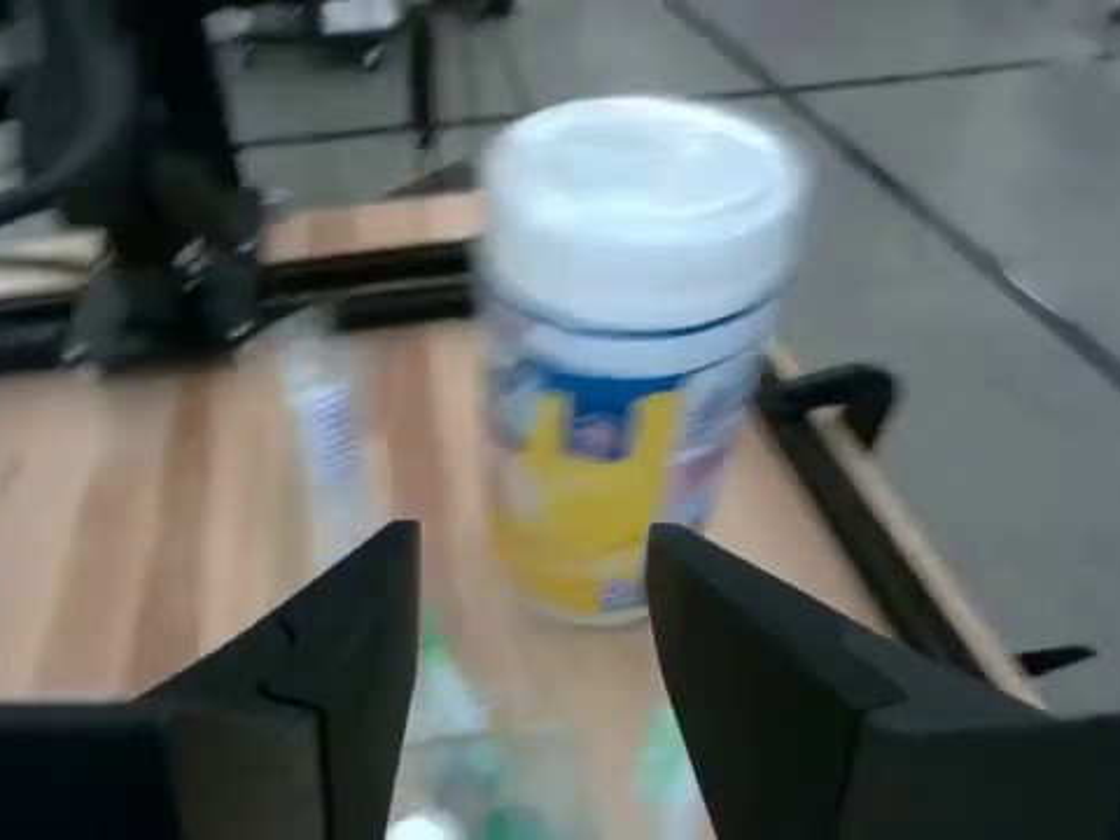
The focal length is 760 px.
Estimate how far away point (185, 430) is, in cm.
47.1
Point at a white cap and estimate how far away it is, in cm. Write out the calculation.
Location: (645, 187)
Edge pixels: (489, 208), (802, 217)
Span in the image = sqrt((802 - 489)^2 + (217 - 208)^2) = 313 px
Real span ≈ 9.9 cm
Distance from the camera = focal length * real span / span in the image = 760 * 9.9 / 313 = 24.0 cm
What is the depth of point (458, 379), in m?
0.496
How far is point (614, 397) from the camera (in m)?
0.255
